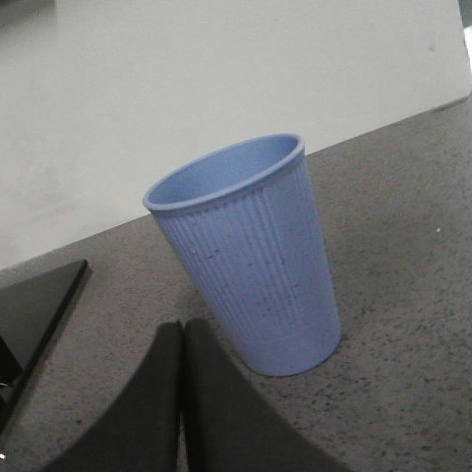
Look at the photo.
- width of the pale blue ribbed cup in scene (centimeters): 6.5
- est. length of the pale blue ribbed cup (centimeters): 12.1
